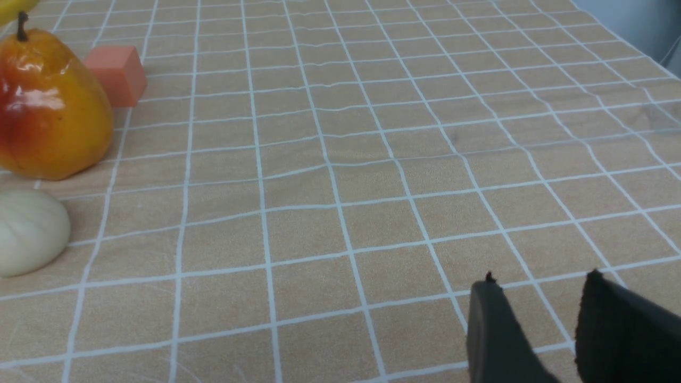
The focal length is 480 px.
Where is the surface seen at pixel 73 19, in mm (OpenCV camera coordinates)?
(-307, -200, 536)

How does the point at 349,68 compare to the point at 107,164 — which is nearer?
the point at 107,164

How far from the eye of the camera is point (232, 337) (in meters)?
0.234

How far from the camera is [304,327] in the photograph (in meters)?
0.237

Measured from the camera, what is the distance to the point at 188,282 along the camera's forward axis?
10.20 inches

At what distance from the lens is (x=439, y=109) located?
0.395 meters

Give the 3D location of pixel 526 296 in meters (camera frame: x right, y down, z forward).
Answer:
(0.092, 0.050, 0.253)

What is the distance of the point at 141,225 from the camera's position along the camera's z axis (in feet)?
0.957

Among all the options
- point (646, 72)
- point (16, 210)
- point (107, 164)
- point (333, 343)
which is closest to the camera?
point (333, 343)

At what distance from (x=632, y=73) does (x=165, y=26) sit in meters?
0.468

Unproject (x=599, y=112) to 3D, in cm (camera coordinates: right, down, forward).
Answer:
(20.0, -7.1, 39.0)

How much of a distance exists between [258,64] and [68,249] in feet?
0.817

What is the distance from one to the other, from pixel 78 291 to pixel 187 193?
87mm

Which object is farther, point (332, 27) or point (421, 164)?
point (332, 27)

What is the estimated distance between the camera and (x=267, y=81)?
16.98 inches

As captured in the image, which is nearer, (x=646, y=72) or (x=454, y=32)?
(x=646, y=72)

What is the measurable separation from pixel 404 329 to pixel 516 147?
183 mm

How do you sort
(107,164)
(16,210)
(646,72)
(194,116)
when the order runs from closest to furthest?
(16,210)
(107,164)
(194,116)
(646,72)

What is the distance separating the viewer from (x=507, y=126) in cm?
37.6

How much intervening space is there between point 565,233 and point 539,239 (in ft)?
0.058

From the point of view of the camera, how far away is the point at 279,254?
0.274m

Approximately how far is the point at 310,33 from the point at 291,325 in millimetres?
361

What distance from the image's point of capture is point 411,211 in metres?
0.302
